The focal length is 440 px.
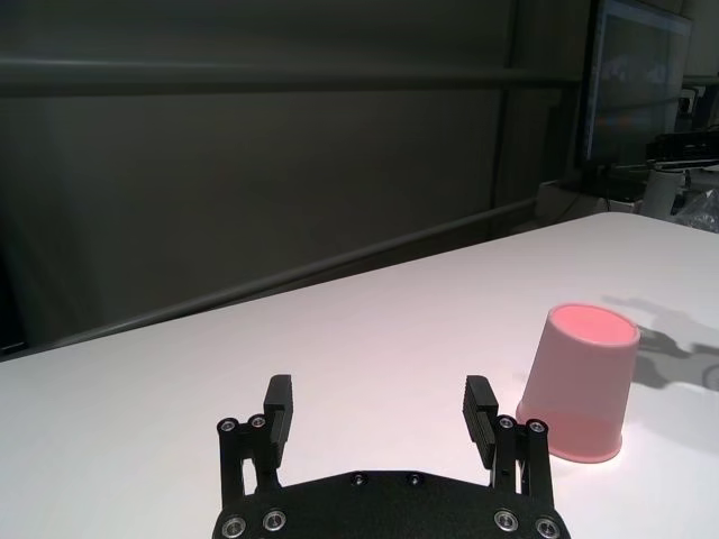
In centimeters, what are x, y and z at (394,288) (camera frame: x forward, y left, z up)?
(50.8, -4.5, -2.2)

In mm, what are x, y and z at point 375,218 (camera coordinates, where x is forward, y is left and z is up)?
(1195, -55, 137)

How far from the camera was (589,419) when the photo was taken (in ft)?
0.829

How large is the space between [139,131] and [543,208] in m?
1.073

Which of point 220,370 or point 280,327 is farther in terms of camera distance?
point 280,327

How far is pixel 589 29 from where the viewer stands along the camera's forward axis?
91.9 centimetres

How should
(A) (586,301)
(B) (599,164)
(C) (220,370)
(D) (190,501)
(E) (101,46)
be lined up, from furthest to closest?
(B) (599,164) → (E) (101,46) → (A) (586,301) → (C) (220,370) → (D) (190,501)

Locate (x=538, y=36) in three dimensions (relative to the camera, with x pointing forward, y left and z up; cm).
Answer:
(142.2, -59.7, 75.8)

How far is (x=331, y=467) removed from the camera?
0.270 meters

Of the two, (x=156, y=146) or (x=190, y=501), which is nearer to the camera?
(x=190, y=501)

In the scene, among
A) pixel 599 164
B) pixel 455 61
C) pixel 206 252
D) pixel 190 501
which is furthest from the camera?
pixel 455 61

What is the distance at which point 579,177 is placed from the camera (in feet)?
4.367

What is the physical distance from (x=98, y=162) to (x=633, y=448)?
80.9 centimetres

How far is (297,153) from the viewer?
0.972 m

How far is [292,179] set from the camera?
983mm

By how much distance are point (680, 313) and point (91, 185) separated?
84.9 cm

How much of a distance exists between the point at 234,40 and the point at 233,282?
1.589ft

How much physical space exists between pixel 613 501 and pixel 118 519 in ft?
0.903

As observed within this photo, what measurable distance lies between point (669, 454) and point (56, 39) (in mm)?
880

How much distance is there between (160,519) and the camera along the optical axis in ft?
0.774

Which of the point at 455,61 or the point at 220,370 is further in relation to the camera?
the point at 455,61

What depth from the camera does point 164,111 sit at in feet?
2.520

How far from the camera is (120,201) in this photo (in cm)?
76.9
